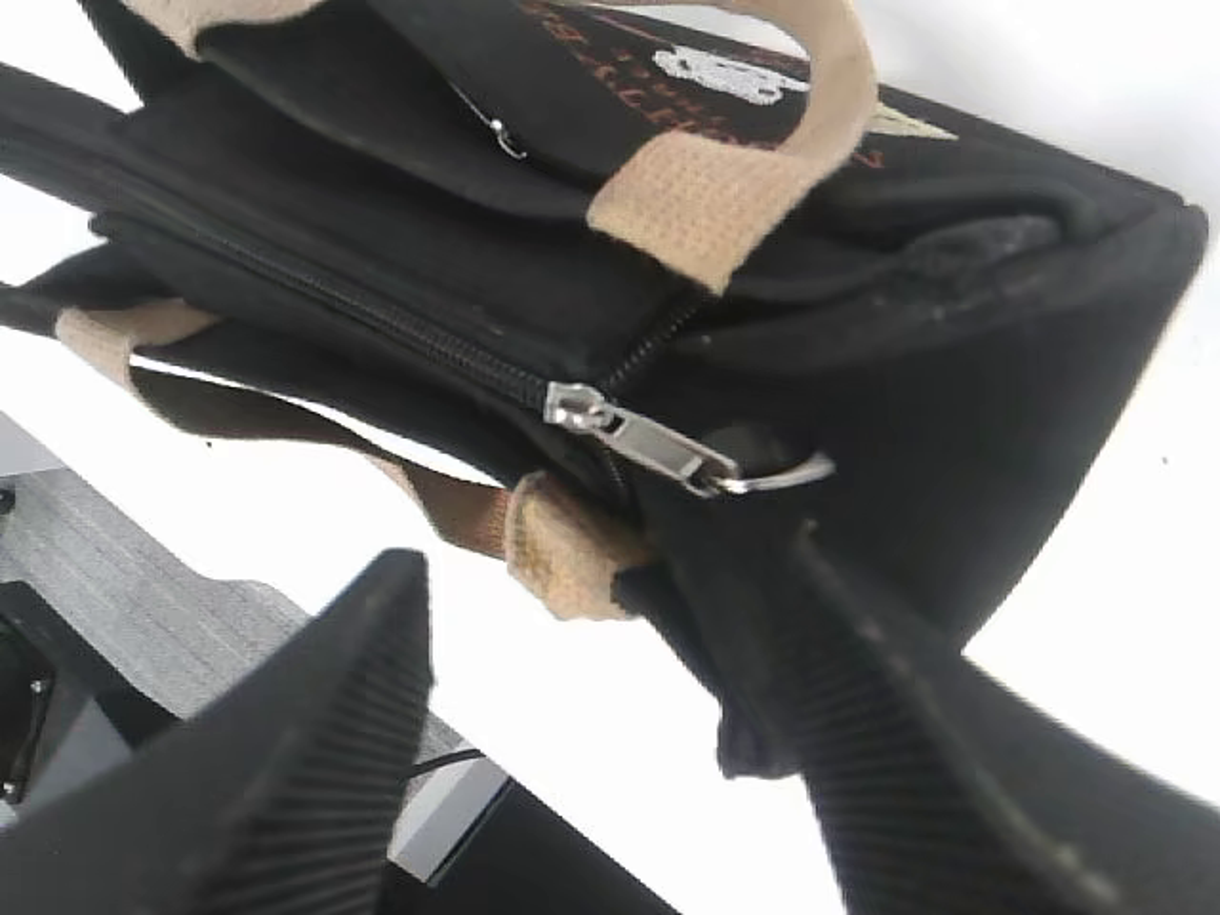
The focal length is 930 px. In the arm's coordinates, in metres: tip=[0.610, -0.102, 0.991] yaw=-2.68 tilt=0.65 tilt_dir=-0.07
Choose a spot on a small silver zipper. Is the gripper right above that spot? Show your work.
Small silver zipper: pixel (586, 410)
Spot straight below the gripper: (957, 436)
Offset right in the picture ~ -0.022 m
Offset up in the picture ~ 0.023 m
Picture right, in the arm's axes = (cos(yaw), sin(yaw)) = (cos(-2.68), sin(-2.68)) = (-0.895, -0.445)
Picture up, in the arm's axes = (-sin(yaw), cos(yaw)) = (0.445, -0.895)
Move = offset right * picture right + offset up * picture up = -0.022 * (-0.895, -0.445) + 0.023 * (0.445, -0.895) = (0.030, -0.011) m
Goal = tip + move = (0.610, -0.102) + (0.030, -0.011) = (0.640, -0.113) m
Distance to move = sqrt(0.030**2 + (-0.011)**2) = 0.032 m
Lined up (within 0.02 m)? 0.032 >= 0.02, so no
